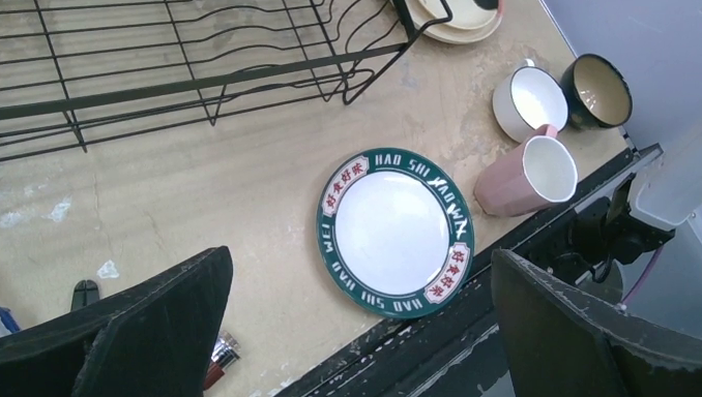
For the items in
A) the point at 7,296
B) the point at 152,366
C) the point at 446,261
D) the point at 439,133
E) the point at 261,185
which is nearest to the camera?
the point at 152,366

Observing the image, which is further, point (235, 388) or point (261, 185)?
point (261, 185)

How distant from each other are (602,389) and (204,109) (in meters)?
0.483

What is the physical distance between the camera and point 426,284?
52.2cm

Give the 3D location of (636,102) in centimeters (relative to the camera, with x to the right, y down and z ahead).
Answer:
(51.0, -17.1, 75.4)

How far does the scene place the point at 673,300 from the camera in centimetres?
66.3

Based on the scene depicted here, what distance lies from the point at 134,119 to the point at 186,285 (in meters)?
0.410

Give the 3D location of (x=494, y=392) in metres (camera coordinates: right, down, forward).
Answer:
(0.168, 0.226, 0.515)

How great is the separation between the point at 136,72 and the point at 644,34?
76.2cm

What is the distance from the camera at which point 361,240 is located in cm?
51.3

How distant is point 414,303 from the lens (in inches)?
19.88

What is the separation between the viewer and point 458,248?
54.3cm

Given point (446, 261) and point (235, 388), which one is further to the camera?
point (446, 261)

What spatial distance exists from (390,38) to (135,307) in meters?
0.585

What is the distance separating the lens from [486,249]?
57.7 cm

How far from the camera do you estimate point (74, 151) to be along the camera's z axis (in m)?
0.443

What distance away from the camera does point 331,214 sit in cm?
50.1

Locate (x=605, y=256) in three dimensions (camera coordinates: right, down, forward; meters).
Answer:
(0.337, 0.078, 0.569)

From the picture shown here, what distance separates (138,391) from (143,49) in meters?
0.481

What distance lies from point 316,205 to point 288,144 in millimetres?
78

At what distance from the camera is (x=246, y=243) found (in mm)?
475

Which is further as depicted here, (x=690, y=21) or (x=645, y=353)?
(x=690, y=21)

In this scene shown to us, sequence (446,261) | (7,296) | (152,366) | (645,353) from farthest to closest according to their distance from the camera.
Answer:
(446,261) → (7,296) → (152,366) → (645,353)
